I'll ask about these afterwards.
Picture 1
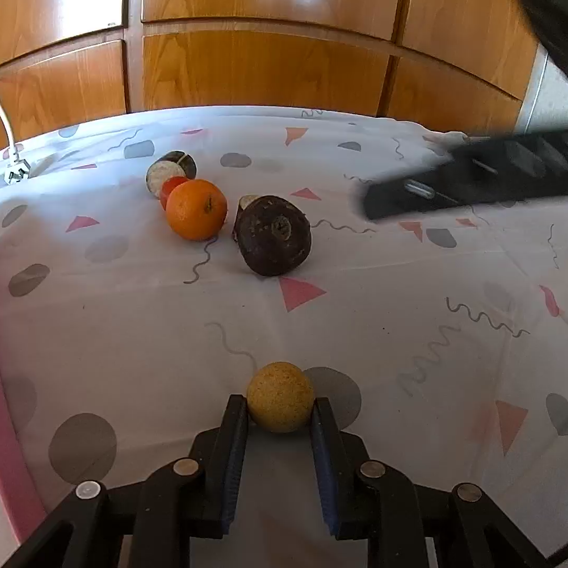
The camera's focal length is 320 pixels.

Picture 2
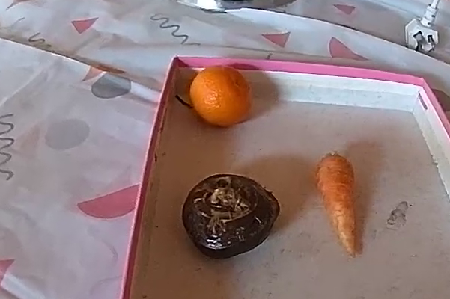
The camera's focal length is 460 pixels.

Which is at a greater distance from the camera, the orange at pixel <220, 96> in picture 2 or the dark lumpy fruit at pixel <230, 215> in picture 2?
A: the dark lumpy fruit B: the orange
B
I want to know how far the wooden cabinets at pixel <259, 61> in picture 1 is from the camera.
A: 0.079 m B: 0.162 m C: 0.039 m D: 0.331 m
D
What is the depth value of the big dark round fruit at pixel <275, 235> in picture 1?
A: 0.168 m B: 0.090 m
A
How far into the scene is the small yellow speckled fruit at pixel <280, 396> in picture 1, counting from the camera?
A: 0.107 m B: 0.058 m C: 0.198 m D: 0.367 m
A
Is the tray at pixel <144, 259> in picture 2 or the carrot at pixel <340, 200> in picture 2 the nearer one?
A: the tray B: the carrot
A
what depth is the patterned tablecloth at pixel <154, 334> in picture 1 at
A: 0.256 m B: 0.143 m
B
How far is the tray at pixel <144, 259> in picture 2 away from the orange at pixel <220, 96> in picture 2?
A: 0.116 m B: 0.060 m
A
